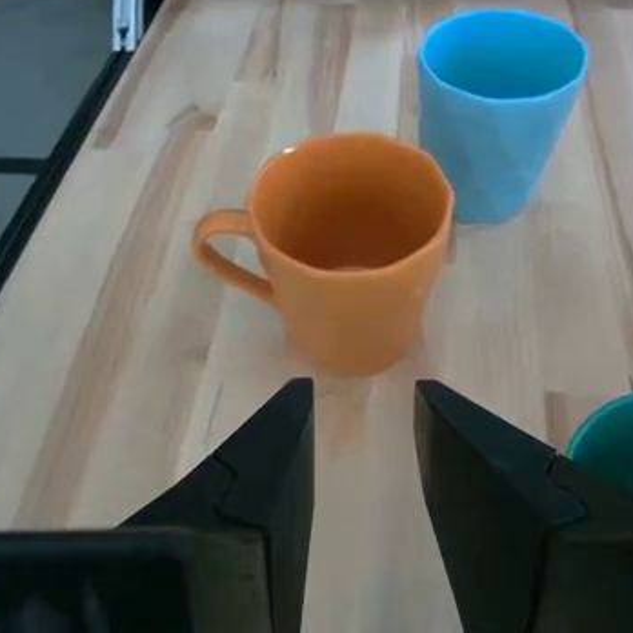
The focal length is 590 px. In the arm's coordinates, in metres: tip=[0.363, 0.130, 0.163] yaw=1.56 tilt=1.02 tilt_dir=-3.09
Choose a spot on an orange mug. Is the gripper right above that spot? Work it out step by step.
Orange mug: pixel (344, 221)
Where the gripper would land: (385, 599)
Error right in the image: about -0.011 m
Error up in the image: about 0.164 m
Image right, in the arm's axes = (cos(yaw), sin(yaw)) = (cos(1.56), sin(1.56)) = (0.011, 1.000)
Image up, in the arm's axes = (-sin(yaw), cos(yaw)) = (-1.000, 0.011)
Move = error right * image right + error up * image up = -0.011 * (0.011, 1.000) + 0.164 * (-1.000, 0.011) = (-0.164, -0.009) m
New position = tip + move = (0.363, 0.130) + (-0.164, -0.009) = (0.199, 0.121) m
Length of the move = sqrt((-0.164)^2 + (-0.009)^2) = 0.164 m
Lined up (within 0.02 m)? 0.164 >= 0.02, so no
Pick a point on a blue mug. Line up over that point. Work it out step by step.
Blue mug: pixel (501, 57)
Where the gripper would land: (385, 599)
Error right in the image: about 0.083 m
Error up in the image: about 0.272 m
Image right, in the arm's axes = (cos(yaw), sin(yaw)) = (cos(1.56), sin(1.56)) = (0.011, 1.000)
Image up, in the arm's axes = (-sin(yaw), cos(yaw)) = (-1.000, 0.011)
Move = error right * image right + error up * image up = 0.083 * (0.011, 1.000) + 0.272 * (-1.000, 0.011) = (-0.271, 0.086) m
New position = tip + move = (0.363, 0.130) + (-0.271, 0.086) = (0.092, 0.216) m
Length of the move = sqrt((-0.271)^2 + 0.086^2) = 0.284 m
Lined up already (within 0.02 m)? 0.284 >= 0.02, so no
